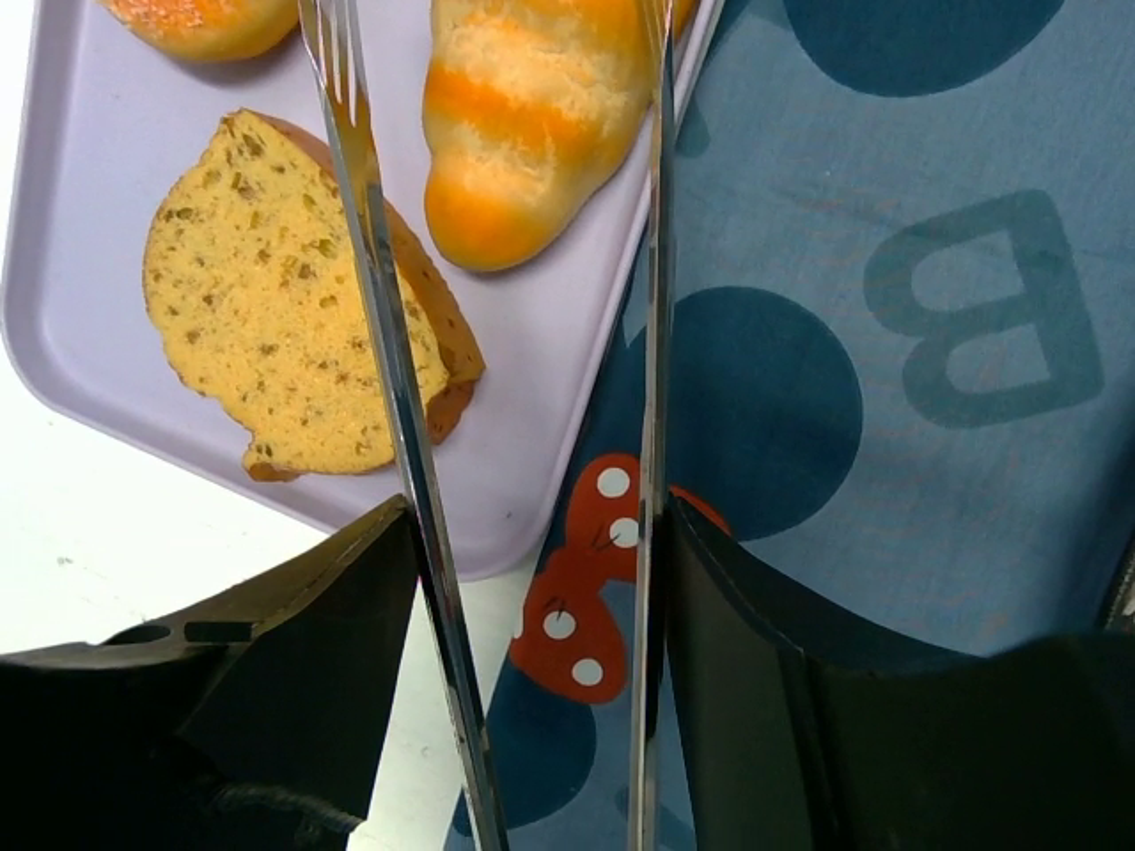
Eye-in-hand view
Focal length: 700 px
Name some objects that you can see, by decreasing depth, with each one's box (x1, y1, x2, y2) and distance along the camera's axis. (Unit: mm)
1. light purple tray: [2, 0, 722, 578], 240 mm
2. yellow bread slice: [144, 110, 484, 480], 207 mm
3. blue patterned cloth: [489, 0, 1135, 851], 181 mm
4. golden bread roll: [422, 0, 654, 271], 168 mm

